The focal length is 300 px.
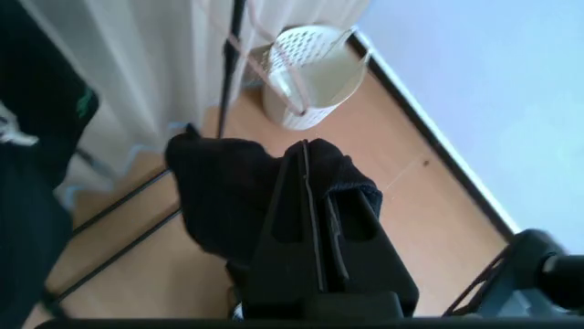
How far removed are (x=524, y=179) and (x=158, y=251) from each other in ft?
5.29

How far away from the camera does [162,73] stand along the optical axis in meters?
0.89

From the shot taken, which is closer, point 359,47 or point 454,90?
point 454,90

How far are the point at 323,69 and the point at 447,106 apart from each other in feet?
2.06

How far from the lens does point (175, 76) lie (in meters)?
0.90

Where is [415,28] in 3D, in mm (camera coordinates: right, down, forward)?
(570, -603, 1345)

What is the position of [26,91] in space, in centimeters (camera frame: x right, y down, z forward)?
(-38.3, -10.3, 43.4)

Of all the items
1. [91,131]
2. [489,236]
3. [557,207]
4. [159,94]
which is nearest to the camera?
[91,131]

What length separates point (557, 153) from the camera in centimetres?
118.9

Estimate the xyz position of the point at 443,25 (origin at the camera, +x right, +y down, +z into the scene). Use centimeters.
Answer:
(64.5, -57.3, 124.2)

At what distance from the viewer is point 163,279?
1.13 metres

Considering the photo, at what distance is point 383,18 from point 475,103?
22.87 inches

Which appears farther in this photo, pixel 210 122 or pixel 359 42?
pixel 359 42

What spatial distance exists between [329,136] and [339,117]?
0.12 metres

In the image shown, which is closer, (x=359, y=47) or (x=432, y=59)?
(x=432, y=59)

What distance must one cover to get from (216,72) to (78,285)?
0.91 meters

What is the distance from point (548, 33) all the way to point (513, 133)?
1.391ft

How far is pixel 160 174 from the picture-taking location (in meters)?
1.23

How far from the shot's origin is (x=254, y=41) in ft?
3.68

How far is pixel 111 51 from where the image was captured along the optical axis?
595mm

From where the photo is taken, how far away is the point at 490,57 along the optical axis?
3.860 ft

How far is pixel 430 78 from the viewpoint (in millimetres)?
1427

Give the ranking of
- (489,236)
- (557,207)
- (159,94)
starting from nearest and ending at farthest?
1. (159,94)
2. (557,207)
3. (489,236)
